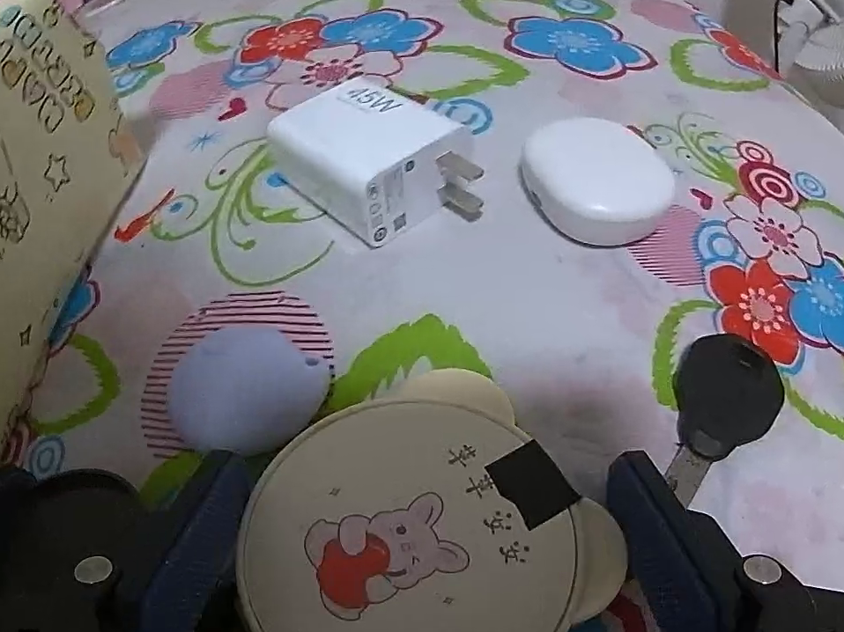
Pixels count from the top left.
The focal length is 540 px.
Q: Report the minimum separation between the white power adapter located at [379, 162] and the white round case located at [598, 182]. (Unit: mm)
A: around 14mm
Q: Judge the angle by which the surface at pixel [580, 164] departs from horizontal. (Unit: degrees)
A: around 4°
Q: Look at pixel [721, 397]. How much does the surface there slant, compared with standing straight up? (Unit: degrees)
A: around 82°
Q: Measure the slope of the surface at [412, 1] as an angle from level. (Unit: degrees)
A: around 0°
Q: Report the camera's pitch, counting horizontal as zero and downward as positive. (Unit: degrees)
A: around 52°
